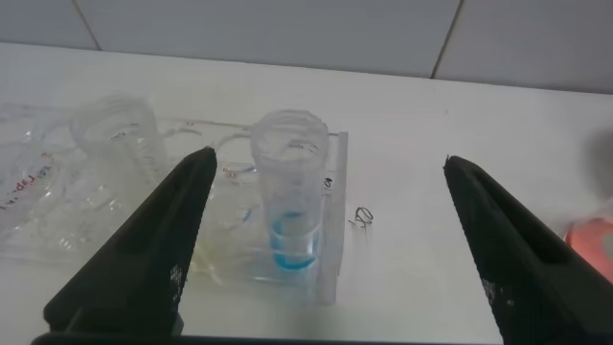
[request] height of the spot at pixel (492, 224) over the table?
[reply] 129 millimetres
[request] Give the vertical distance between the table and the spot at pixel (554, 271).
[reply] 137 millimetres
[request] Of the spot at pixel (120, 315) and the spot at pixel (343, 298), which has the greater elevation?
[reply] the spot at pixel (120, 315)
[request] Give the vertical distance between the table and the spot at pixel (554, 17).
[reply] 76 millimetres
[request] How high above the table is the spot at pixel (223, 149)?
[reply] 0 millimetres
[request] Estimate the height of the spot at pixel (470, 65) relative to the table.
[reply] 19 millimetres
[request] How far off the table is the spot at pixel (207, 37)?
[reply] 27 millimetres
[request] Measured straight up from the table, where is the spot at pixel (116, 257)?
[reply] 135 millimetres
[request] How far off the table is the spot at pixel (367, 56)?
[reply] 20 millimetres
